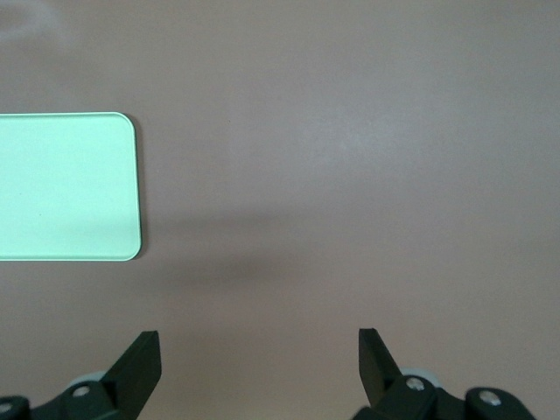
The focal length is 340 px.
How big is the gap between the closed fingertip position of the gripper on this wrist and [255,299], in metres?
0.474

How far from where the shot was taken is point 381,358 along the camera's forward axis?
0.121 metres

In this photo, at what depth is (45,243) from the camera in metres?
0.627

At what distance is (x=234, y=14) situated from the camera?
22.25 inches

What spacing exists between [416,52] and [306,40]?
18.4 cm

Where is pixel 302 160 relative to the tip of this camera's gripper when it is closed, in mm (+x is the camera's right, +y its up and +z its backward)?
(46, 148, -426)

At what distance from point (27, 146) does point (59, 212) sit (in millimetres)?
129

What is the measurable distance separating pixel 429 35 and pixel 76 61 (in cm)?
60.4

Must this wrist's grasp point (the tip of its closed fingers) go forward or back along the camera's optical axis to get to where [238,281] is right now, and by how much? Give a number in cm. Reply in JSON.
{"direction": "forward", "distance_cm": 45.9}

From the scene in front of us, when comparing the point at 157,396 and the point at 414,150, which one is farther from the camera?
the point at 157,396

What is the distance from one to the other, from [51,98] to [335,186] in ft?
1.733

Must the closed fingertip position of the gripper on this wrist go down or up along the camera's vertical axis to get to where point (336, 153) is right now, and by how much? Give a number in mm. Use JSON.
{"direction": "up", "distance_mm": 160}

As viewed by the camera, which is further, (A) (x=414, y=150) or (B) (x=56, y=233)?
(B) (x=56, y=233)

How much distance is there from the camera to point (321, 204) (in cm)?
59.8

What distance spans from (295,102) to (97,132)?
0.354 m

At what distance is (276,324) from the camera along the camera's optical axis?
2.065 ft

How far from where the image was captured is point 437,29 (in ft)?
1.814

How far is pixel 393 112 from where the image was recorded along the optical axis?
573 millimetres

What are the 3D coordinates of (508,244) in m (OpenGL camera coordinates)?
(0.399, -0.058, -0.591)

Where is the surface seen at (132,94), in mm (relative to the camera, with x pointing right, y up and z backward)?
(-262, 204, -589)

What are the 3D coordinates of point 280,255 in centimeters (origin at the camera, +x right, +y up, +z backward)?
(-0.3, -8.0, -61.3)

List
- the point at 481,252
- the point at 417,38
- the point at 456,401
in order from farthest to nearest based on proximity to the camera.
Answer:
the point at 481,252, the point at 417,38, the point at 456,401

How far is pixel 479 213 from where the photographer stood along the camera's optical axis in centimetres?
58.7

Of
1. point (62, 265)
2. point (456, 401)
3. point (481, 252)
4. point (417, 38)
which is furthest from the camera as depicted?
point (62, 265)

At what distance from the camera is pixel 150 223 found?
0.617m

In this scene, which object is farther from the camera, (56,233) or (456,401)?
(56,233)

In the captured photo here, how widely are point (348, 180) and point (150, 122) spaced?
36.2cm
